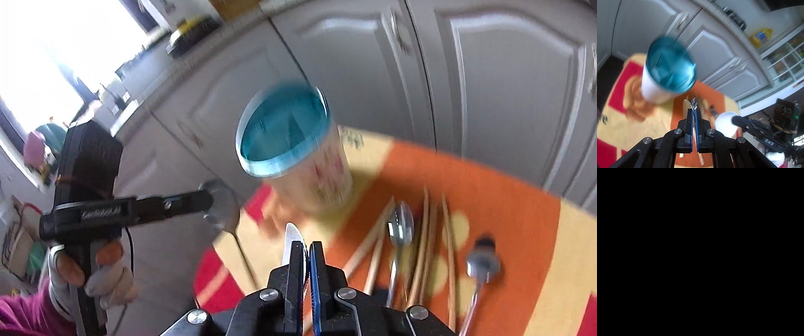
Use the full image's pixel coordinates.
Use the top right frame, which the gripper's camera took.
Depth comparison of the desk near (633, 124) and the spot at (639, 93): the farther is the spot at (639, 93).
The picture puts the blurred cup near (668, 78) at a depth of 23.8 cm.
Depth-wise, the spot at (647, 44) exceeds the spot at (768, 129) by 35.7 cm.
